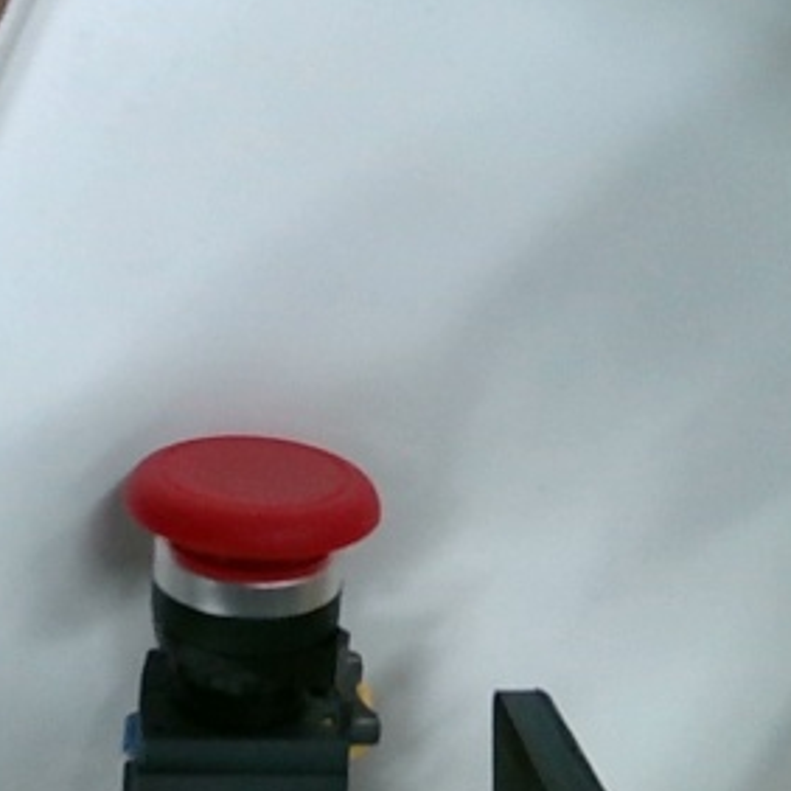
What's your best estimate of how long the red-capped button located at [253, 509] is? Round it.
4 cm
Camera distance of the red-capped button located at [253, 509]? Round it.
16 cm
